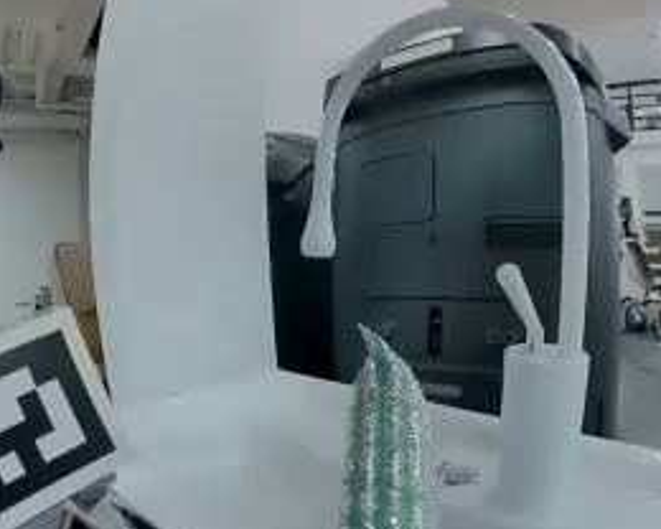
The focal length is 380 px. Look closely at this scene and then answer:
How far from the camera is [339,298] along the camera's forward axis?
78.9 cm

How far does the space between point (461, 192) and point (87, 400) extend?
59.6 centimetres

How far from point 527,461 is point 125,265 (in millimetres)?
514

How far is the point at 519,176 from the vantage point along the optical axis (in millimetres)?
558

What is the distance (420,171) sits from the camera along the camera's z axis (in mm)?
664

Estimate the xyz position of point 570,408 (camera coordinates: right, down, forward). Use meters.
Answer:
(0.147, 0.083, 0.193)

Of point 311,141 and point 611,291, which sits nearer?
point 611,291

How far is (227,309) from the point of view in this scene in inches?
23.49

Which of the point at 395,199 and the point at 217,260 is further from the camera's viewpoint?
the point at 395,199

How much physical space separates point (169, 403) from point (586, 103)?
77.1cm

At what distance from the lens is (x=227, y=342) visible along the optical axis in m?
0.588

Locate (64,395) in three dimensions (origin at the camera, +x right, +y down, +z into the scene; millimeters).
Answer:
(-100, 42, 126)

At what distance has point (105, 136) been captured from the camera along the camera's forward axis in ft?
1.730

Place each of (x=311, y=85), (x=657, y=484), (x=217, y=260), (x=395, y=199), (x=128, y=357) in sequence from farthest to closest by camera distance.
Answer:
(x=311, y=85)
(x=395, y=199)
(x=217, y=260)
(x=128, y=357)
(x=657, y=484)

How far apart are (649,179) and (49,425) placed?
607.6 centimetres

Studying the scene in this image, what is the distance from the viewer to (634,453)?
207 mm

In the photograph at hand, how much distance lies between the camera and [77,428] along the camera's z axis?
0.124 meters

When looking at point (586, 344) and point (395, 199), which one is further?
point (395, 199)

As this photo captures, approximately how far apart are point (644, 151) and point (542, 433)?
5970mm

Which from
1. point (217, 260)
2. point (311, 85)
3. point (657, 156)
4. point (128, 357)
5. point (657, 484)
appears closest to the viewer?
point (657, 484)

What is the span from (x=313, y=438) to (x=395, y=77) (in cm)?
59.3

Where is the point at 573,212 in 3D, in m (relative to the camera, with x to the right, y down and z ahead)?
(0.142, -0.038, 0.205)

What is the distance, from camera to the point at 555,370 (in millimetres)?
195
